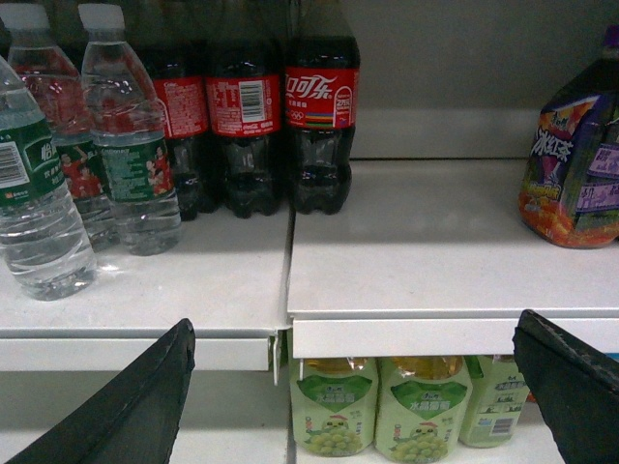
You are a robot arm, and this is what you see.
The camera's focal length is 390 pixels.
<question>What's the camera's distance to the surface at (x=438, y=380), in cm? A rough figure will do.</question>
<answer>About 38 cm from the camera.</answer>
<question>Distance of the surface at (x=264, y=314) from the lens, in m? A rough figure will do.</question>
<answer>That's 0.32 m.</answer>
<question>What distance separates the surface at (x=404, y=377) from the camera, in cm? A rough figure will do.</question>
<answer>Maybe 38 cm.</answer>
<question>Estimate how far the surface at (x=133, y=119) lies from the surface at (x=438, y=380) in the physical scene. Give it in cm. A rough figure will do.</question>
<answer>About 37 cm.</answer>
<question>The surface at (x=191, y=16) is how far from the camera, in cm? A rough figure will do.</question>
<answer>It's 46 cm away.</answer>
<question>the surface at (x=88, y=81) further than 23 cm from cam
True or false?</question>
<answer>true</answer>
